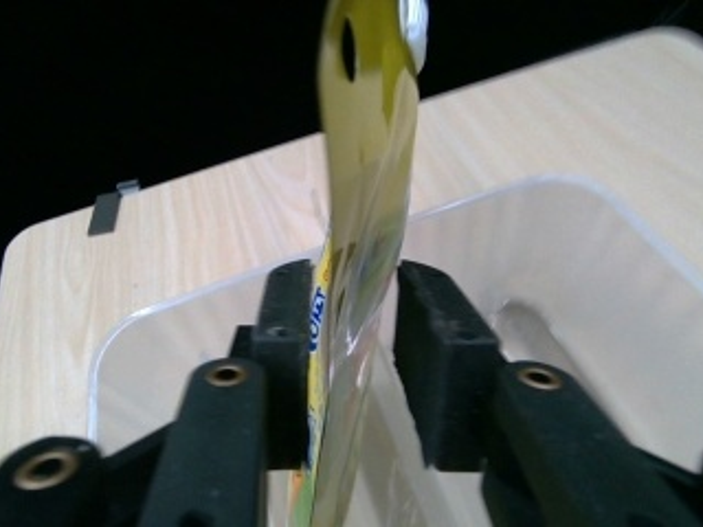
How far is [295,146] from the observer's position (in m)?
0.400

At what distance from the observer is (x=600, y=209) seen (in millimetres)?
221

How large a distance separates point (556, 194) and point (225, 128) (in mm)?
764

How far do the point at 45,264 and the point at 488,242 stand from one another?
1.071 ft

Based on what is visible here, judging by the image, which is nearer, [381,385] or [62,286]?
[381,385]

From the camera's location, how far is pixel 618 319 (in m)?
0.234

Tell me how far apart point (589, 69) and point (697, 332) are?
307 mm

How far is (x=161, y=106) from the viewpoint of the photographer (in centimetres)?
80.5

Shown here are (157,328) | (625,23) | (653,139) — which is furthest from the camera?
(625,23)

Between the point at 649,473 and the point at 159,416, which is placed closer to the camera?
the point at 649,473

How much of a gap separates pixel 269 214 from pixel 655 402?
25.8cm

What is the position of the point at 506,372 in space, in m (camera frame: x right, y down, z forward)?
(0.022, 0.016, 0.072)

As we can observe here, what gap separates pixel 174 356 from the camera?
0.222m

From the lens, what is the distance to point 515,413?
6.4 centimetres

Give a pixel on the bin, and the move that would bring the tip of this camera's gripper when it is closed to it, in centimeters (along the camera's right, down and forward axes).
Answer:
(600,319), offset (12.3, 1.9, 13.3)

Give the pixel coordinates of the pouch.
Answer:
[359,220]

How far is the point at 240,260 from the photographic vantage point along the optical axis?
335mm

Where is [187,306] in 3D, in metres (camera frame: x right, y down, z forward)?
(-0.074, 0.019, 0.209)

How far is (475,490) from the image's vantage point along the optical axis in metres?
0.236
